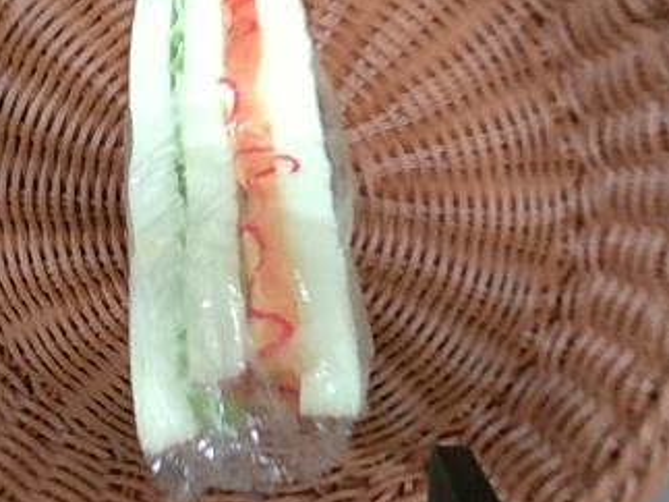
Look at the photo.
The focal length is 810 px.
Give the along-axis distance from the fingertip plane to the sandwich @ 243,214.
0.025m
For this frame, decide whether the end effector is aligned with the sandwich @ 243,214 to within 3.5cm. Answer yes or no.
No
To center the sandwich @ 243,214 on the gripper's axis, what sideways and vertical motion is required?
Right 0.009m, then up 0.046m
